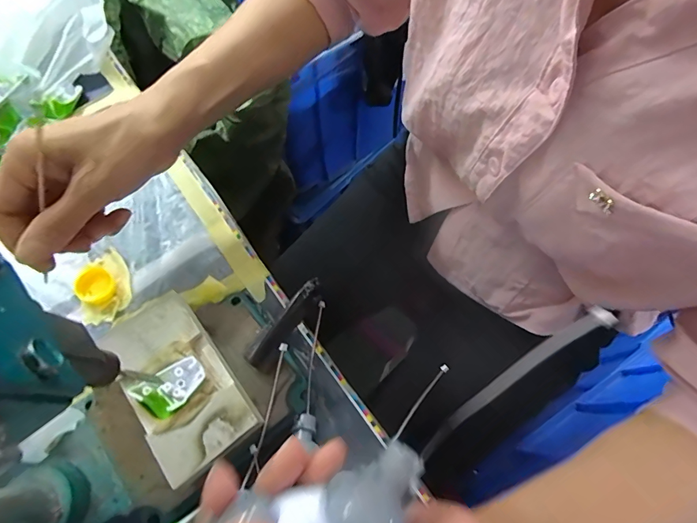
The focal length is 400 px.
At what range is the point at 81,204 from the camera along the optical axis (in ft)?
0.813

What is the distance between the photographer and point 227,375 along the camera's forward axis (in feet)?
0.872

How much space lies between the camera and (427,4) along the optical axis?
0.282 metres

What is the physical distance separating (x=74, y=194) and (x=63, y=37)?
26.4 cm

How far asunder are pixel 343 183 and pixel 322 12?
54.7 cm

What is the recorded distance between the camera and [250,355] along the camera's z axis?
282mm

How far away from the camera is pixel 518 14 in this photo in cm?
20.9

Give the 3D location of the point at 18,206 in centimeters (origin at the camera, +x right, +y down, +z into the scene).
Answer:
(-20.7, -3.4, 25.0)

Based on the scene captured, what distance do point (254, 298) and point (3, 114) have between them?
303 mm

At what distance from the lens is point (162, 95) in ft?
0.863

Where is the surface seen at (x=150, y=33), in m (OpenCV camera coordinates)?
(-0.297, -0.343, 0.598)

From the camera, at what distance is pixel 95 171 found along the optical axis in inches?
9.56

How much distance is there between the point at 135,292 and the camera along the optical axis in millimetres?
330

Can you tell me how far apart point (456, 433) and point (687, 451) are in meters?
0.268

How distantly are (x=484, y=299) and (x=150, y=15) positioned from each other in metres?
0.607

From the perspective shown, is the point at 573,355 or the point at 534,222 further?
the point at 573,355

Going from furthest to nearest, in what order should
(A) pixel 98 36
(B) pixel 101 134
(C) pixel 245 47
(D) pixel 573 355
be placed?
(D) pixel 573 355, (A) pixel 98 36, (C) pixel 245 47, (B) pixel 101 134

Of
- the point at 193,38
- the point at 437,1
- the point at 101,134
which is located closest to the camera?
the point at 101,134

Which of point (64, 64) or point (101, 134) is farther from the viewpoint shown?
point (64, 64)

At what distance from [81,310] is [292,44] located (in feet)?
0.922

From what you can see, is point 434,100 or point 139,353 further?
point 434,100

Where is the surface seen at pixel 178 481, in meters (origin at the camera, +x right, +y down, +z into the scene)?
(-0.101, 0.131, 0.237)

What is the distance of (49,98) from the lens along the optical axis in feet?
1.275
